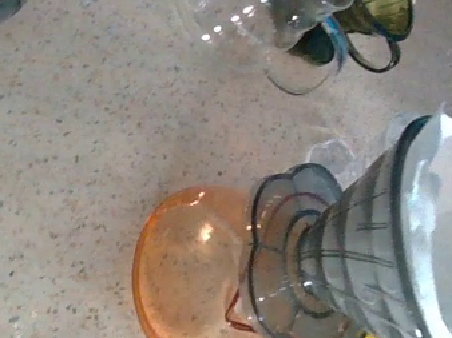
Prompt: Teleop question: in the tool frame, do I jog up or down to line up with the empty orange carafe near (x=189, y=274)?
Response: down

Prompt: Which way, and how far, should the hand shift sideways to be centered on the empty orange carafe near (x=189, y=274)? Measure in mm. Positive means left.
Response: 32

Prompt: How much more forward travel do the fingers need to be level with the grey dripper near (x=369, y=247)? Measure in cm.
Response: 7.2

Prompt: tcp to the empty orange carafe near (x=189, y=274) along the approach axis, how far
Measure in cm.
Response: 16.5

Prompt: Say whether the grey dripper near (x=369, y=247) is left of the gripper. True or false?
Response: false

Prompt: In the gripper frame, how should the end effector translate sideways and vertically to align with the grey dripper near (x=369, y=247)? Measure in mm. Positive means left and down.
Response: [-44, 48]

